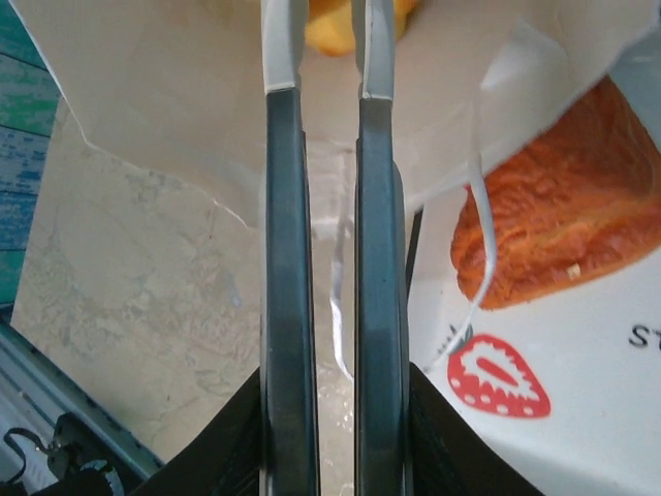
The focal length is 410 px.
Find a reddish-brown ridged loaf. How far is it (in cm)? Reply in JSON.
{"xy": [574, 198], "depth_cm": 18.7}
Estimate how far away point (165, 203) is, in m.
0.382
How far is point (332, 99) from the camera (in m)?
0.296
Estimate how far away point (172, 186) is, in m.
0.378
